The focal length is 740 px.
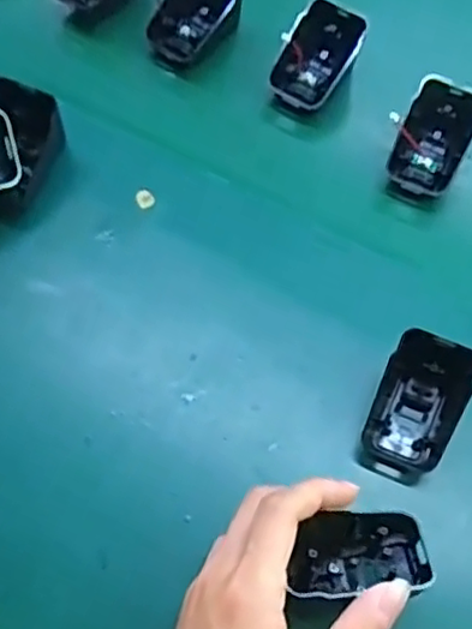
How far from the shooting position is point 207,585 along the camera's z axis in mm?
308

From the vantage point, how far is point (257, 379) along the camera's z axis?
41.7 cm

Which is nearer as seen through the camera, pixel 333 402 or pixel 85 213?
pixel 333 402

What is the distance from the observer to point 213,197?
1.562 ft

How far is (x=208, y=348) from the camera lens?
424 mm

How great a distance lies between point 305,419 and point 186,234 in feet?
0.450

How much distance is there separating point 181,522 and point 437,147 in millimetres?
288

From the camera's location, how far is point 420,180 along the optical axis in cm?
48.2

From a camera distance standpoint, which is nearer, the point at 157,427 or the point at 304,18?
the point at 157,427

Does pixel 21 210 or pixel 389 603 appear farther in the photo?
pixel 21 210

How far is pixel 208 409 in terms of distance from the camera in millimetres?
406

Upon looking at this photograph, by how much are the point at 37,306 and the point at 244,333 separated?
119 millimetres

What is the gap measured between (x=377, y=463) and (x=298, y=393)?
2.34 inches

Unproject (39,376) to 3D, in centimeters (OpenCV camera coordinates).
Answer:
(-10.9, 3.5, 41.6)

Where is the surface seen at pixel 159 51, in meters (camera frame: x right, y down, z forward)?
(-0.052, -0.177, 0.538)

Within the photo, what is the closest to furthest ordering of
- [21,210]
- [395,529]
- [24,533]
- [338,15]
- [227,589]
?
[227,589] < [395,529] < [24,533] < [21,210] < [338,15]

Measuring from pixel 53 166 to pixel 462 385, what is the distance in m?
0.274

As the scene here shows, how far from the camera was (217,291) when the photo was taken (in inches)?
17.66

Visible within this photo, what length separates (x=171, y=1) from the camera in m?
0.526

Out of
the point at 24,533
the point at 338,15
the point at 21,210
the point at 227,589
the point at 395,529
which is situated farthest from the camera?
the point at 338,15

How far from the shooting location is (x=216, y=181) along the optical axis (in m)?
0.482

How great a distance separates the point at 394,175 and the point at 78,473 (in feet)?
0.885

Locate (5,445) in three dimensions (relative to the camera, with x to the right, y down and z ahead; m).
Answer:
(-0.124, 0.071, 0.398)
